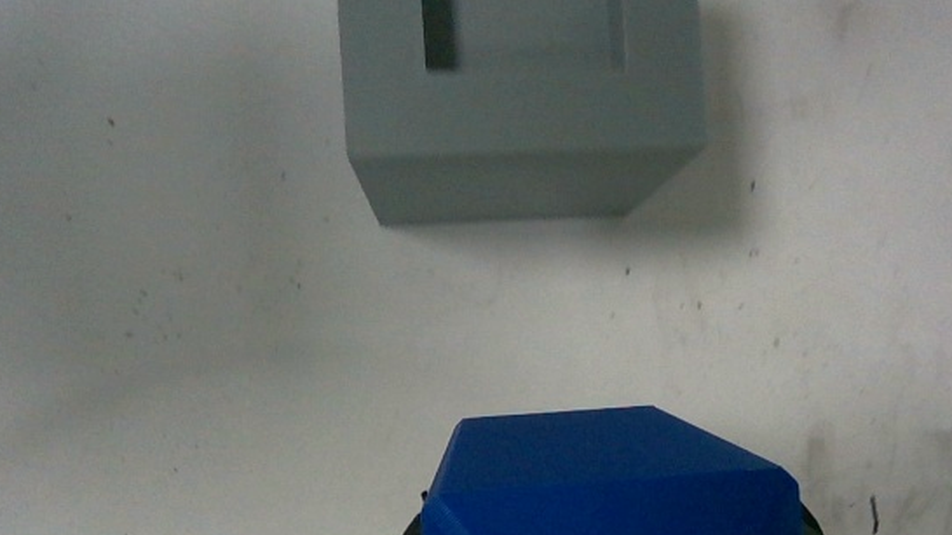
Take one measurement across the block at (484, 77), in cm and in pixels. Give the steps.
True size ~ 8.8 cm
Edges: (344, 83), (701, 69)
Apparent size = sqrt((701 - 344)**2 + (83 - 69)**2) = 357 px
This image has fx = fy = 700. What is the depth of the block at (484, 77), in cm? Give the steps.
Depth = focal length * true size / apparent size = 700 * 8.8 / 357 = 17.3 cm
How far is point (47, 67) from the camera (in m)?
0.228
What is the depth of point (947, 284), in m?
0.266
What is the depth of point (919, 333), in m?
0.265
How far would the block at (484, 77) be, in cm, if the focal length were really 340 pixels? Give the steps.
Depth = focal length * true size / apparent size = 340 * 8.8 / 357 = 8.4 cm
